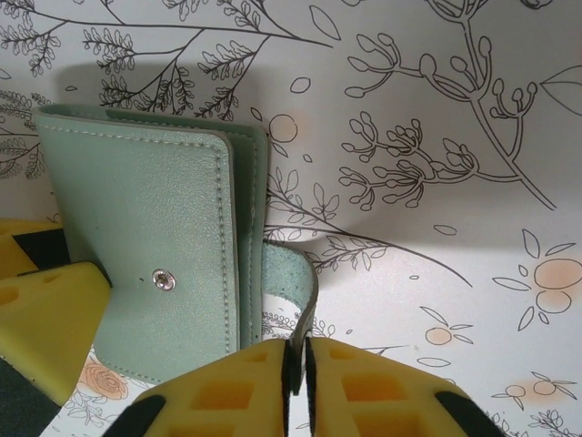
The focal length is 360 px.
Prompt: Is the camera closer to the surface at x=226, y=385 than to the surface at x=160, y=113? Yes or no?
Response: Yes

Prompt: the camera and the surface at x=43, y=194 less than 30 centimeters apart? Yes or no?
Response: Yes

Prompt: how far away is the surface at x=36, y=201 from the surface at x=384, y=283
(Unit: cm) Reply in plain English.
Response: distance from the surface at x=384, y=283 to the surface at x=36, y=201 is roughly 15 centimeters

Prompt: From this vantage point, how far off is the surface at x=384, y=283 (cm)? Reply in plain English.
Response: The surface at x=384, y=283 lies at roughly 12 centimeters from the camera.

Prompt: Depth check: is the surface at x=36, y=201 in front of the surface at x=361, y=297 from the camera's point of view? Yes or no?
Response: No

